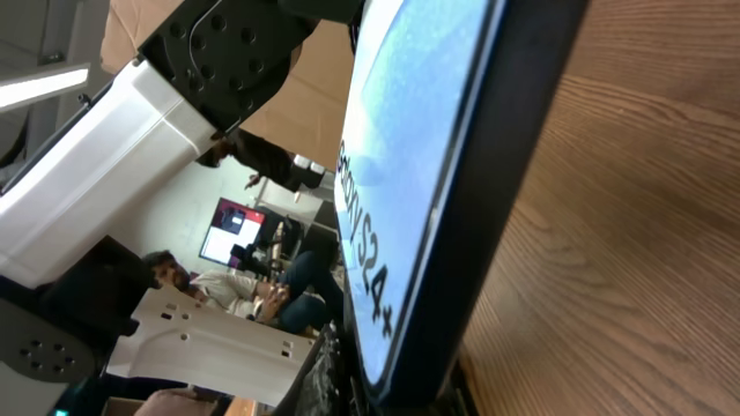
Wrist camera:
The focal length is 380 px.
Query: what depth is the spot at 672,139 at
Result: 32.6 cm
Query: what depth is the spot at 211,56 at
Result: 17.7 cm
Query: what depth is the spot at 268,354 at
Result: 33.7 cm
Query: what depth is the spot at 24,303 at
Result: 24.5 cm
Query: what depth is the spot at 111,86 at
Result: 20.0 cm
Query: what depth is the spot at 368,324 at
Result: 7.2 cm
